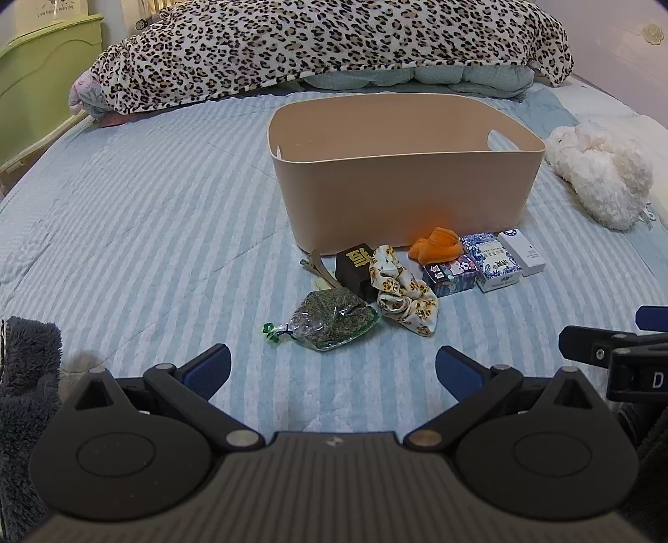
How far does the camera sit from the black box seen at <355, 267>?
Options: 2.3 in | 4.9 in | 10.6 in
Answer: 10.6 in
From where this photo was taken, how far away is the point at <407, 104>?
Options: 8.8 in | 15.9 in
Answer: 15.9 in
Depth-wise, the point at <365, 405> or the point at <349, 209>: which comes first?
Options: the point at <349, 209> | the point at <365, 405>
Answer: the point at <365, 405>
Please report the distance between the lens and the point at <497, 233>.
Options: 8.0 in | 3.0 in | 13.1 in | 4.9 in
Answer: 13.1 in
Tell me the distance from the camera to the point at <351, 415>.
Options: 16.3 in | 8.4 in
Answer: 8.4 in
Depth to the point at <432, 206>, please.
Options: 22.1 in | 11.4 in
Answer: 11.4 in
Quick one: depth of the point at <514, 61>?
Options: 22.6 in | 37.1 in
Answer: 22.6 in
